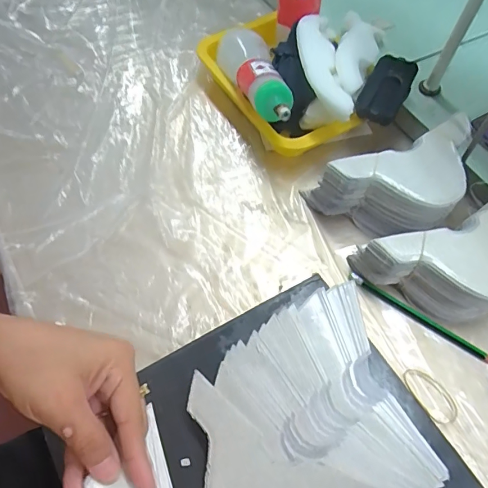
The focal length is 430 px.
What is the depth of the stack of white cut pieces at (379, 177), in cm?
48.7
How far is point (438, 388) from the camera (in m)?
0.403
